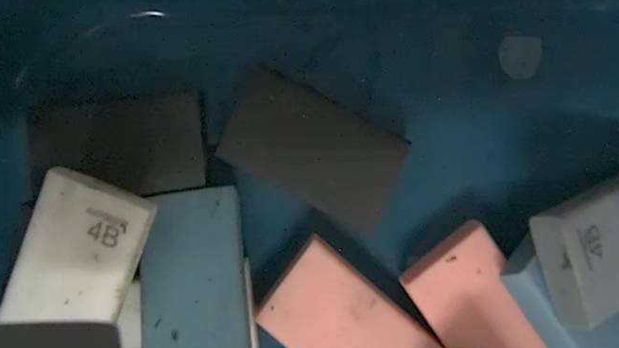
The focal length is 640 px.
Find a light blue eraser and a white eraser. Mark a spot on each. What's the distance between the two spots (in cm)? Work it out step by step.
Light blue eraser: pixel (196, 294), depth ≈ 14.9 cm
White eraser: pixel (77, 251), depth ≈ 14.2 cm
Difference in the image plane ≈ 2.7 cm
Depth difference = 14.9 − 14.2 = 0.7 cm
Distance = √(difference in the image plane² + depth difference²) = √(2.7² + 0.7²) = 2.8 cm
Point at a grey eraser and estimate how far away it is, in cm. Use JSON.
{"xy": [610, 241], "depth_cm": 14.8}
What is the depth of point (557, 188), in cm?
16.9
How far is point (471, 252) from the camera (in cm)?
15.9
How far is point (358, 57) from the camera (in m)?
0.168
